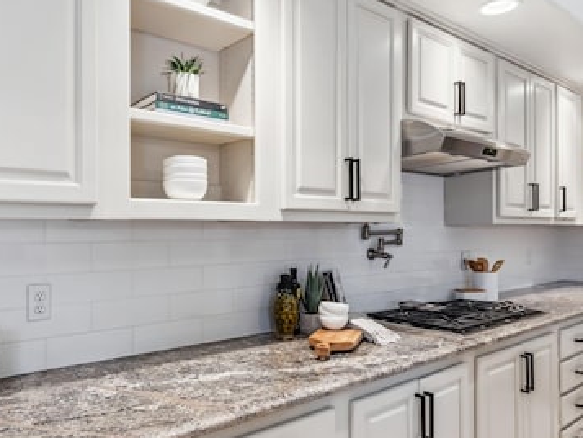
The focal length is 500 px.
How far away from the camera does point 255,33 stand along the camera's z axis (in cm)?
170

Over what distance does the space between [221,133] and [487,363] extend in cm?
142

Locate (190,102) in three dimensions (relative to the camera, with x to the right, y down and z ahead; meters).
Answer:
(-0.33, -0.37, 1.56)

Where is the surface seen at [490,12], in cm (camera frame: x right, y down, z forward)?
(90, -95, 245)

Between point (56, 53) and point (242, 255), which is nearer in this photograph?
point (56, 53)

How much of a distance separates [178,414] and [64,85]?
0.87 m

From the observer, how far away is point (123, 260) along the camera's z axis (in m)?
1.65

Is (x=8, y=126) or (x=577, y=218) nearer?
(x=8, y=126)

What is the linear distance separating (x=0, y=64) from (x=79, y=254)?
0.65 m

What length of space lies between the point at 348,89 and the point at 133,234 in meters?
1.01

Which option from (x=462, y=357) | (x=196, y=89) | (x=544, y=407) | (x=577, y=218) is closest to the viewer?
(x=196, y=89)

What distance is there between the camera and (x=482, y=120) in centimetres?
276

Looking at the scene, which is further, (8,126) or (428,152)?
(428,152)

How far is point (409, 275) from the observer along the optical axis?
9.22 feet

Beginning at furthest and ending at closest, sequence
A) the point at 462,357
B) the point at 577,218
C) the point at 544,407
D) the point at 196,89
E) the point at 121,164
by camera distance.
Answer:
1. the point at 577,218
2. the point at 544,407
3. the point at 462,357
4. the point at 196,89
5. the point at 121,164

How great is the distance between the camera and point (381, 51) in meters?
2.15

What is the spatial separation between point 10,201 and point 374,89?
59.0 inches

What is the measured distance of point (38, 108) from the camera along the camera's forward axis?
1.17 m

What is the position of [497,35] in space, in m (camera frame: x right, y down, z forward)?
(1.04, -0.94, 2.73)

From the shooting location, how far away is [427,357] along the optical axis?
5.84 ft

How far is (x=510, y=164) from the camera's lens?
2636 millimetres

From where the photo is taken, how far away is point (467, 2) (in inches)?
92.0

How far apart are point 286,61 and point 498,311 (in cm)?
168
